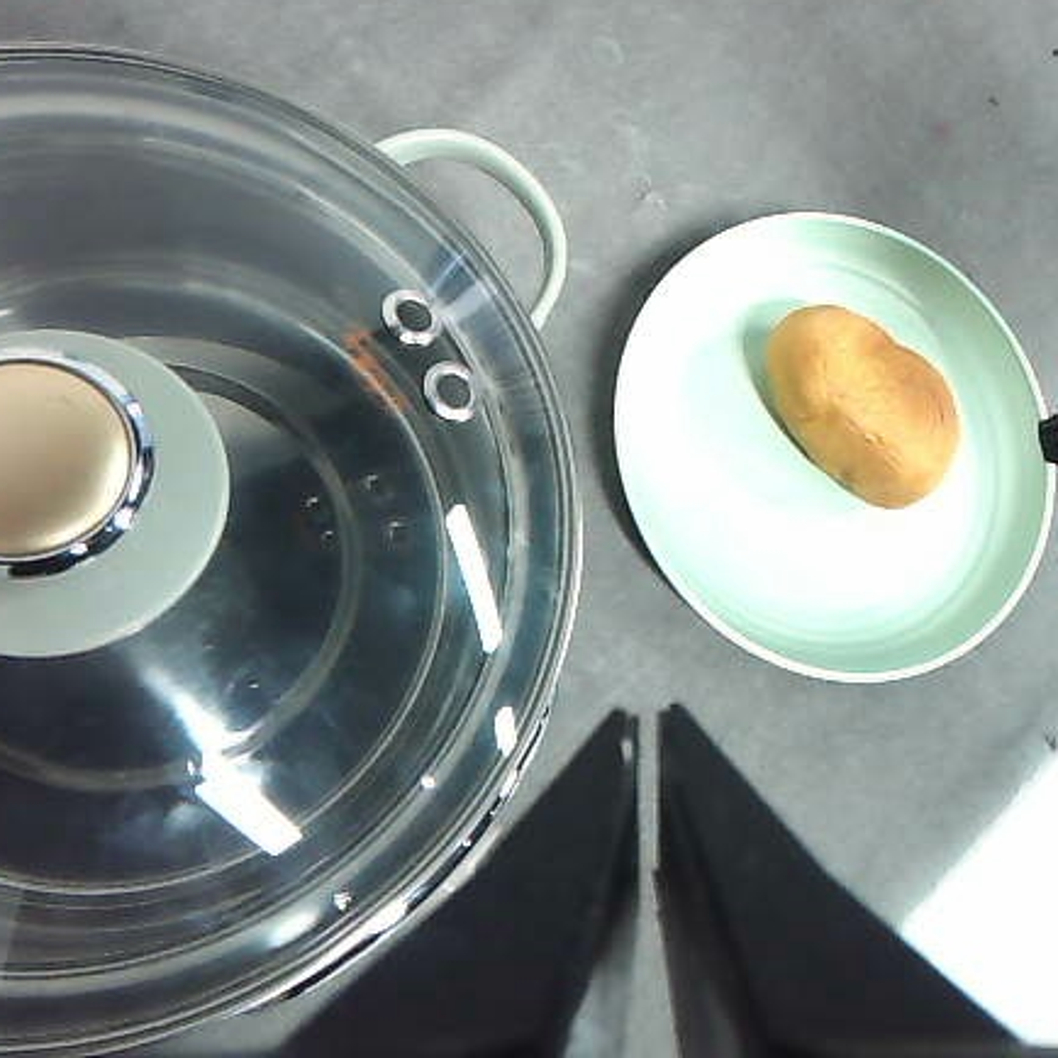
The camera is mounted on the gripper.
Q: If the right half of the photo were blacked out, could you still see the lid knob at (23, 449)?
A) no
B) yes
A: B) yes
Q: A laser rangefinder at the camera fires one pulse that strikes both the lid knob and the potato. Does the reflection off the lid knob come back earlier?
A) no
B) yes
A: B) yes
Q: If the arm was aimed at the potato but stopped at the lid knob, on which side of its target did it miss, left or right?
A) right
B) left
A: B) left
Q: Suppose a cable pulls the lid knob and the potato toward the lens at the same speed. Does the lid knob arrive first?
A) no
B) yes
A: B) yes
